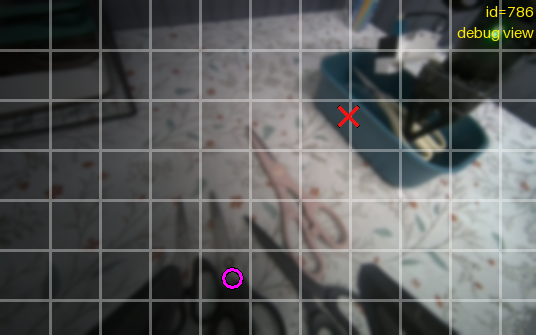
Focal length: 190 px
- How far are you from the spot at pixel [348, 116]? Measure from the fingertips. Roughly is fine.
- 25 cm
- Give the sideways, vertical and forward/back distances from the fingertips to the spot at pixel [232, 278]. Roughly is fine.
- 4 cm left / 9 cm down / 6 cm forward
